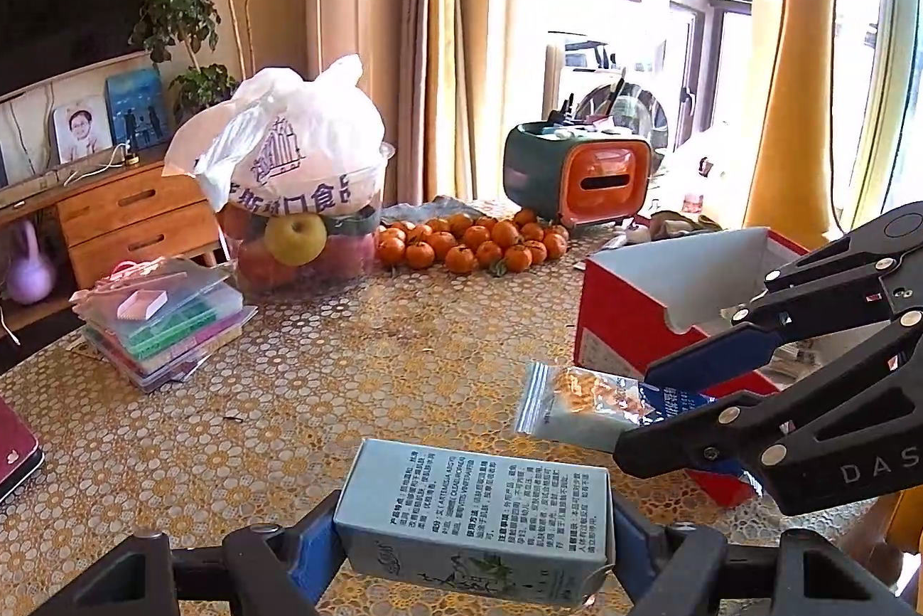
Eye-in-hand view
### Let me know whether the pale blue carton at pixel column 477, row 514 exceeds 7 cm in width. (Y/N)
N

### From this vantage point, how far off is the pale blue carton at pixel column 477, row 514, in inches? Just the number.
4.9

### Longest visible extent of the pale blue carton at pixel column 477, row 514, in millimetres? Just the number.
68

